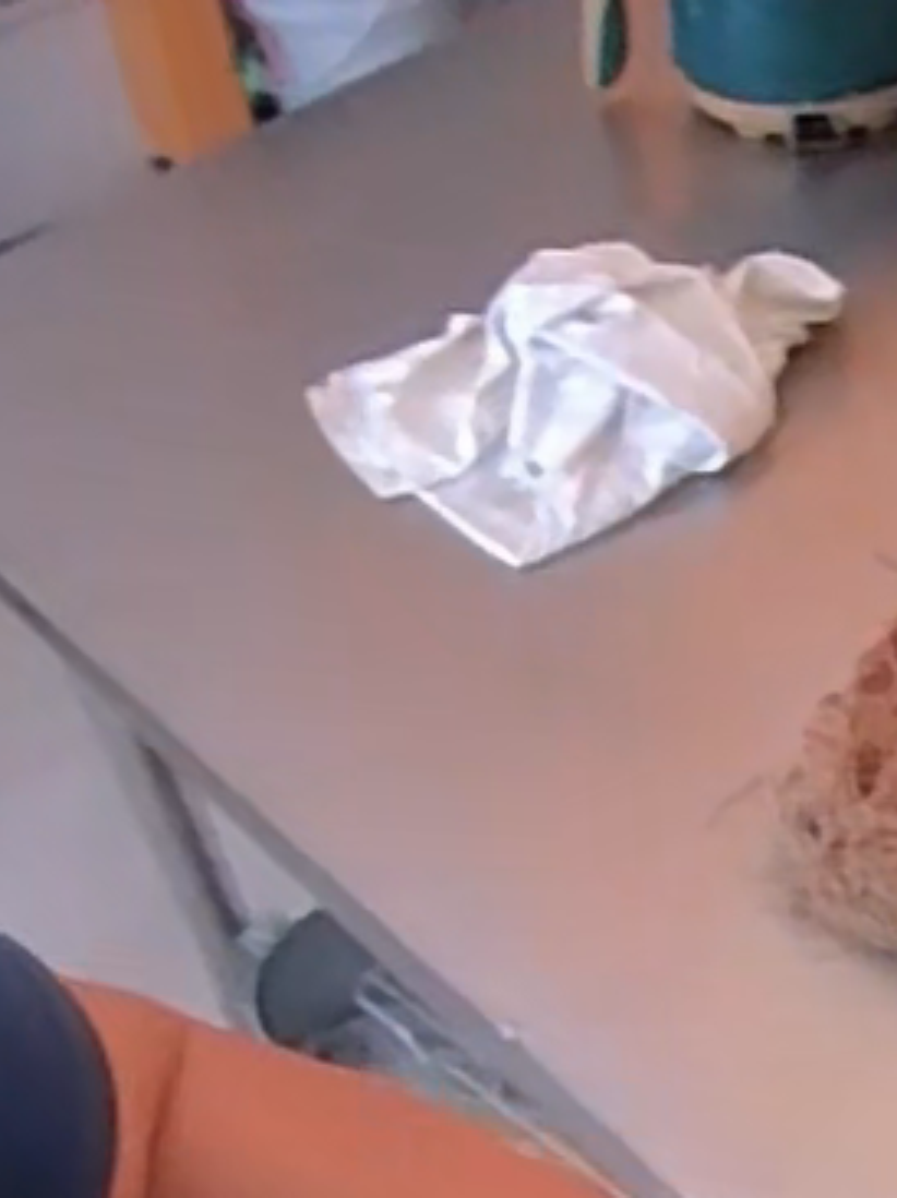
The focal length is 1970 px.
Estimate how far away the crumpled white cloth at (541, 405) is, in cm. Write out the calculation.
Endpoints: (381, 497), (796, 256)
Actual size ≈ 25.9 cm
Apparent size = sqrt((796 - 381)^2 + (497 - 256)^2) = 480 px
Distance = focal length * actual size / apparent size = 1970 * 25.9 / 480 = 106.3 cm
